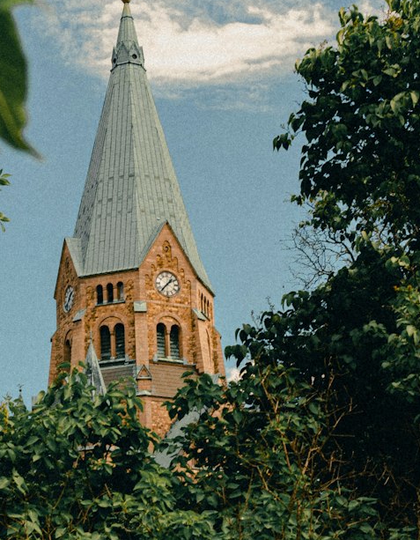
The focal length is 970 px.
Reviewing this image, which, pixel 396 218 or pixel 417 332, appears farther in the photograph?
pixel 396 218

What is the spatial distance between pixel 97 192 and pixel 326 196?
44.5 meters

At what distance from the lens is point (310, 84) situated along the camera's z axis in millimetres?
10856

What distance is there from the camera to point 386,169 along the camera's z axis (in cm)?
1048

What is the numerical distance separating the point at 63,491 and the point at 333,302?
11.1ft

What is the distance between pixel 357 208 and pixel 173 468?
11.4ft

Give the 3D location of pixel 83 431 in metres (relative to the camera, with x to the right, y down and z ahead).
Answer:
(-1.24, 1.57, 9.48)

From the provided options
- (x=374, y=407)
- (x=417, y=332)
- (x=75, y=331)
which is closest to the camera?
(x=417, y=332)

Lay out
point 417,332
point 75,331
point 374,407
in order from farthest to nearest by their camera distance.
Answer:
point 75,331 > point 374,407 > point 417,332

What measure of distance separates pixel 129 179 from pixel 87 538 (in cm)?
4598

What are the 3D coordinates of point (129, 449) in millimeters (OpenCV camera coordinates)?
(-811, 1808, 9826)

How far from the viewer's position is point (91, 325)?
165 feet

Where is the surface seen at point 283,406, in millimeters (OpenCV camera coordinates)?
(728, 1348, 9719)

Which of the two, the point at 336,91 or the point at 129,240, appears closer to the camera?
the point at 336,91

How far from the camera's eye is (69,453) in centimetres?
944

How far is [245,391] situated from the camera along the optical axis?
9.91 meters

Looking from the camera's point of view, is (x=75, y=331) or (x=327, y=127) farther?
(x=75, y=331)

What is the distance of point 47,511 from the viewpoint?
907 cm

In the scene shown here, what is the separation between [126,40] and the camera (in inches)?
2295

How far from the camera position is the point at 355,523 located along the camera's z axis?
879 centimetres

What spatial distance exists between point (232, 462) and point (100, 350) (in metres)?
40.5

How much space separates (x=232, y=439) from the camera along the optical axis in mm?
9870

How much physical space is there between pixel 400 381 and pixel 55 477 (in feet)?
11.3
